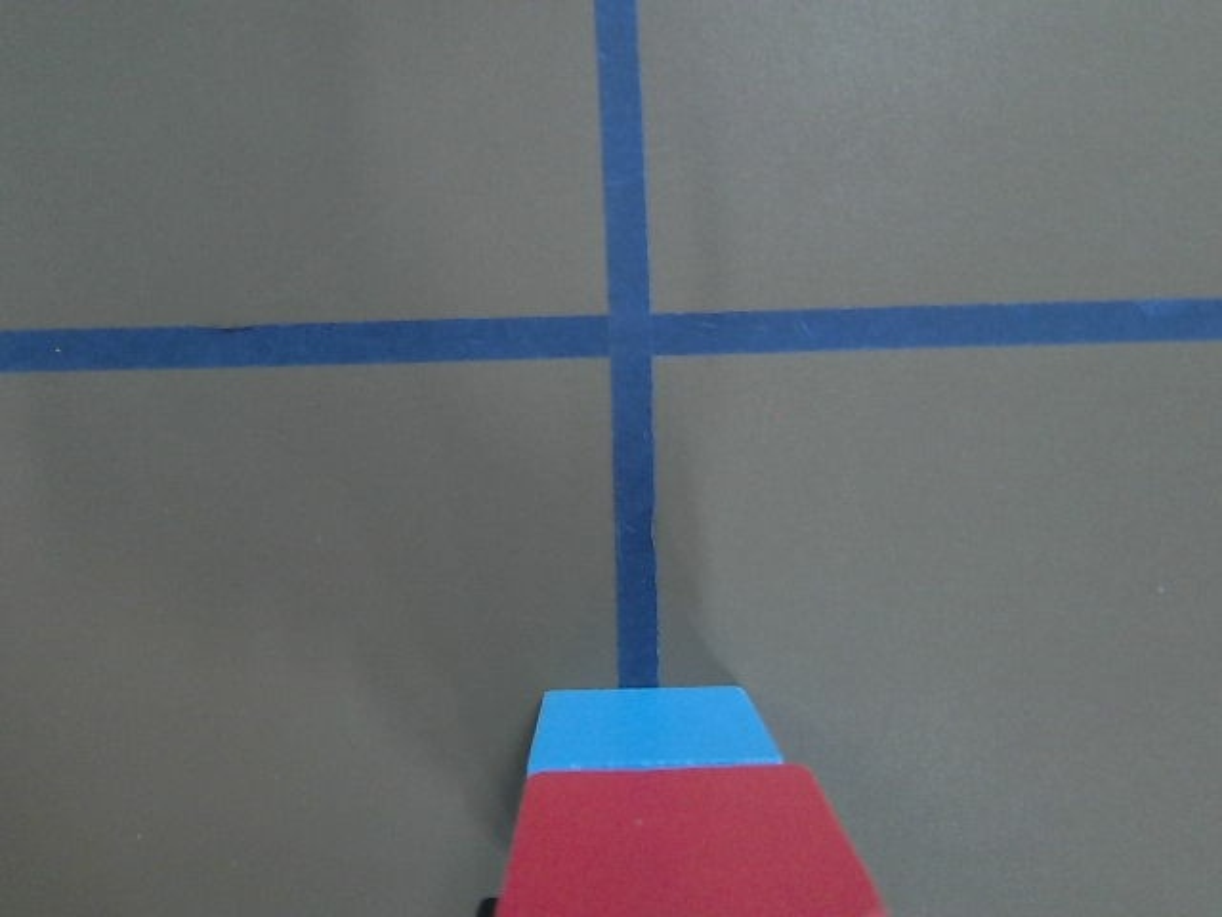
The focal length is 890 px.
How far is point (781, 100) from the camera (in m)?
0.210
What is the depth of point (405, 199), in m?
0.211
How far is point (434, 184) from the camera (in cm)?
21.1
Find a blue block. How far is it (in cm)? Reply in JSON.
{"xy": [625, 744], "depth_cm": 17.9}
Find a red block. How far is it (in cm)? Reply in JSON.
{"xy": [690, 841], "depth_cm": 13.7}
